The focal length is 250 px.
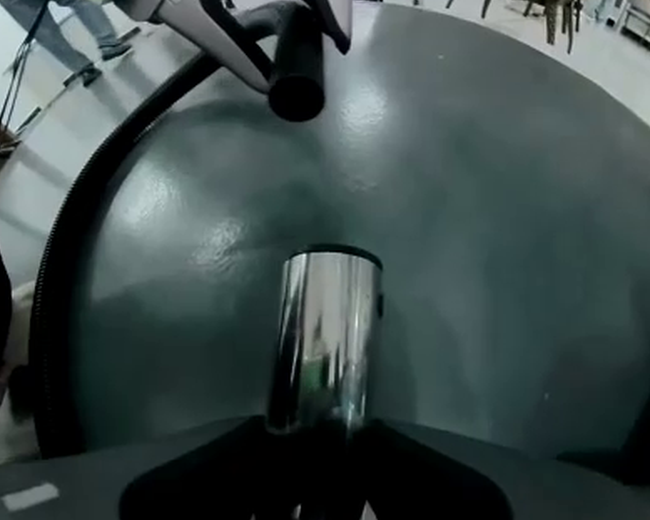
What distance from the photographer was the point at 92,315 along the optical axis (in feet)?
0.589

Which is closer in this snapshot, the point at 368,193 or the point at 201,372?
the point at 201,372

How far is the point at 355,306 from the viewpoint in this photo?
0.295ft

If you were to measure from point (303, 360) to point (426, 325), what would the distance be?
0.265 feet

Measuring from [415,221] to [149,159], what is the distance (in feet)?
0.899

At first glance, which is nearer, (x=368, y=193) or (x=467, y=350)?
(x=467, y=350)

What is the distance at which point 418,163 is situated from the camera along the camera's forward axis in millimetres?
187

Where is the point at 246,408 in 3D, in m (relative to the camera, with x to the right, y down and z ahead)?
(-0.045, 0.085, 0.125)

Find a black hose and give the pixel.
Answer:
[71, 241]

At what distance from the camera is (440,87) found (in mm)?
237

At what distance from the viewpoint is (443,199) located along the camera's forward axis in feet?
0.552

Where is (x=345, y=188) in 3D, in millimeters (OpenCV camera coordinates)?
(15, -53, 186)

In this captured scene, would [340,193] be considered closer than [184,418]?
No

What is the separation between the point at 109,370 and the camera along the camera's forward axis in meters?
0.155

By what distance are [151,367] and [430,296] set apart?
19.6cm

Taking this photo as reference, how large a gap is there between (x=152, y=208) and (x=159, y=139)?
9.2cm

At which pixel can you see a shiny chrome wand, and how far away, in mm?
(319,343), 83 mm

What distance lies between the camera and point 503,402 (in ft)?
0.337

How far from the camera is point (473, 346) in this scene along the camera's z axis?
0.394 ft
